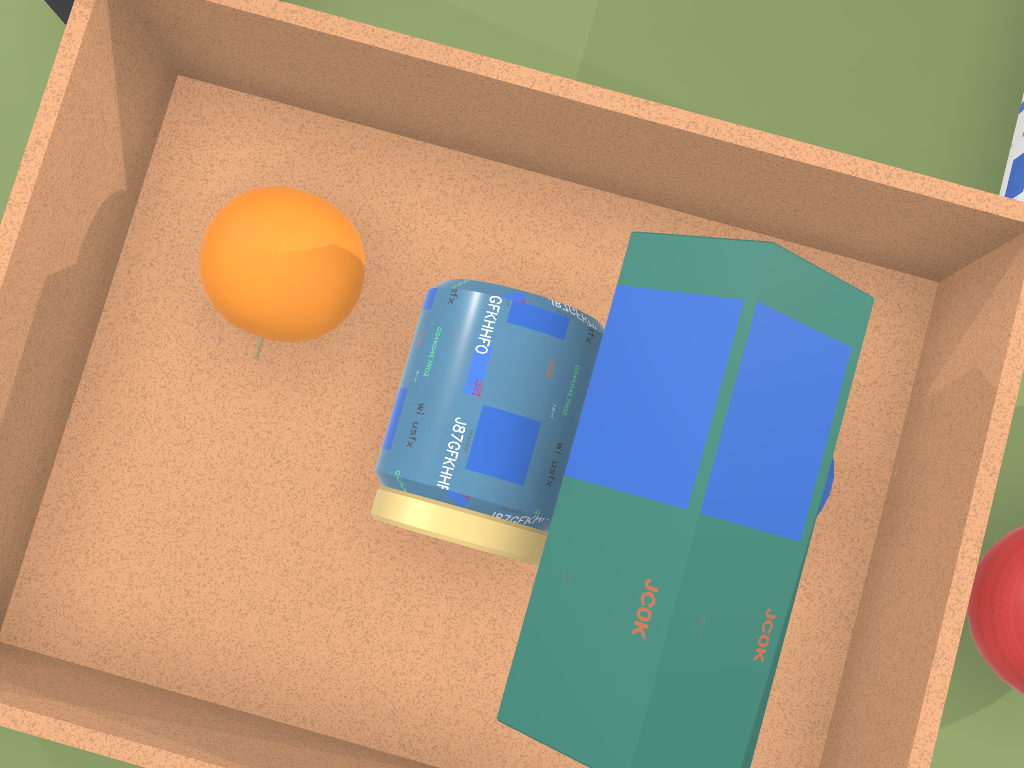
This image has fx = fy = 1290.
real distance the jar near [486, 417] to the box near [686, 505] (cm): 10.0
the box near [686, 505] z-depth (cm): 47.1
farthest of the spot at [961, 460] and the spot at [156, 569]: spot at [156, 569]
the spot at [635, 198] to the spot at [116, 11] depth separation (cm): 8.6
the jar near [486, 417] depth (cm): 53.1
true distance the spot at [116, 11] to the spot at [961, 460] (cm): 39.4
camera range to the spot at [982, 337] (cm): 53.7
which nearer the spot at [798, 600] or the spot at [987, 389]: spot at [987, 389]
